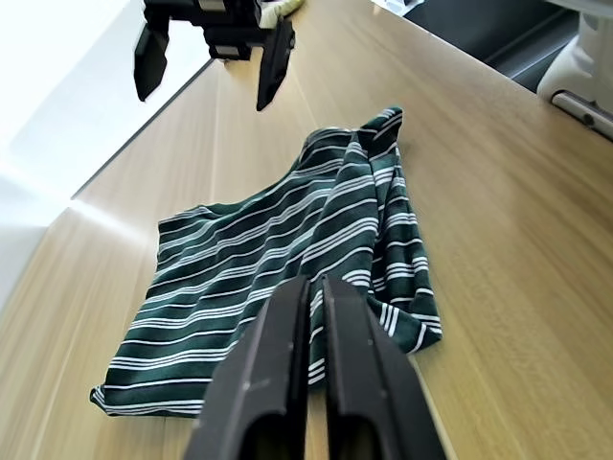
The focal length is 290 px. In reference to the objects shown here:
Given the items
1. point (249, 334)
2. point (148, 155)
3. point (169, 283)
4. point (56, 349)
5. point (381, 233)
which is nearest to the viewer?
point (249, 334)

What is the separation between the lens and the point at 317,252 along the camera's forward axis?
20.6 cm

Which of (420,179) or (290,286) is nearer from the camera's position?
(290,286)

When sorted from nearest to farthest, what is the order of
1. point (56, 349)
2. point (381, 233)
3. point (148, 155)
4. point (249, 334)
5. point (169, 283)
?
point (249, 334), point (381, 233), point (169, 283), point (56, 349), point (148, 155)

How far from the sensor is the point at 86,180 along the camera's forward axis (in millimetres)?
855

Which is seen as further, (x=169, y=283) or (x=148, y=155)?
(x=148, y=155)

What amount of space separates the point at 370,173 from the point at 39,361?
0.57 metres

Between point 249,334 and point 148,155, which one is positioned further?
point 148,155

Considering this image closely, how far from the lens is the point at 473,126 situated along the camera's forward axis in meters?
0.22

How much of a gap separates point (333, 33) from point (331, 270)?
42.7 centimetres

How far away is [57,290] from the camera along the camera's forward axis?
558 mm

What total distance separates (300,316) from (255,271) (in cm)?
19.1

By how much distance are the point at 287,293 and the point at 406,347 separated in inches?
4.04

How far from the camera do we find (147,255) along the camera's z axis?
42.1 cm

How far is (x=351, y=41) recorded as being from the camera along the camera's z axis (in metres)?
0.40

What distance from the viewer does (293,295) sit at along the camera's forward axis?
0.08 metres

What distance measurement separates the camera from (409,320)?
15.9 centimetres

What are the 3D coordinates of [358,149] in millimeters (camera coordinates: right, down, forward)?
(40, -82, 240)

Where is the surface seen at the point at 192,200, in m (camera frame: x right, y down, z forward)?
(-0.175, -0.071, 0.426)

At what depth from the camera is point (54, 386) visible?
1.253 feet

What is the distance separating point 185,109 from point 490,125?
0.69m

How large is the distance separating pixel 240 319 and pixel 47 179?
0.94 m

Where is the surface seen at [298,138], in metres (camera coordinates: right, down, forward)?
(-0.015, -0.134, 0.351)
